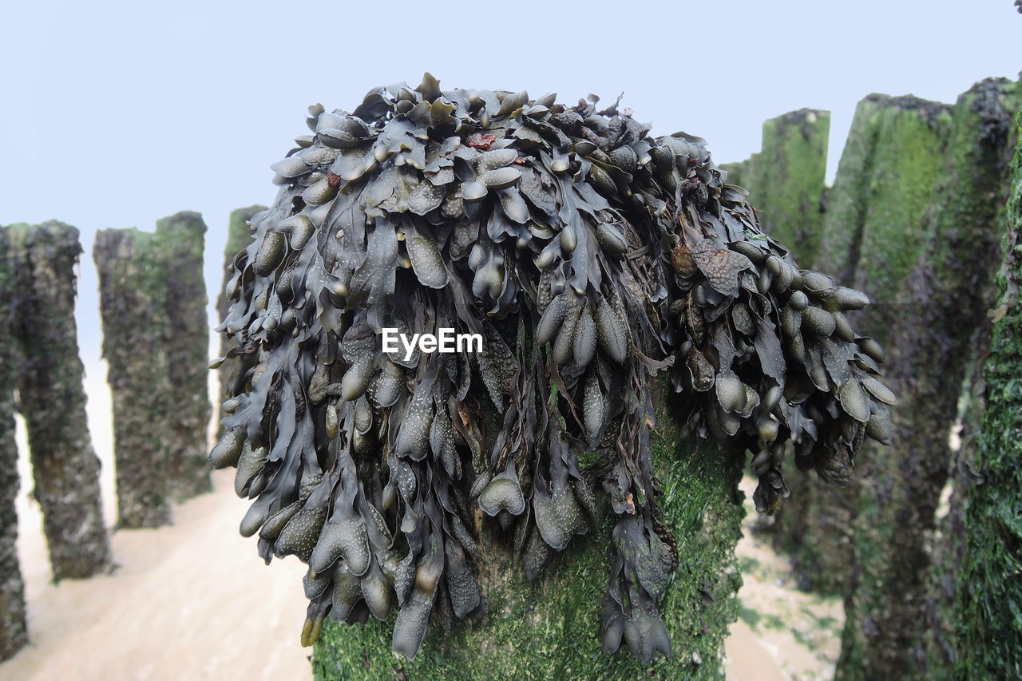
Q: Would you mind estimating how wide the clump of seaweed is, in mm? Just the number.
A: 446
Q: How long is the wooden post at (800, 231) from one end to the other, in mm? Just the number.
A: 1158
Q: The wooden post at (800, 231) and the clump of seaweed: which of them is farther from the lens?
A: wooden post
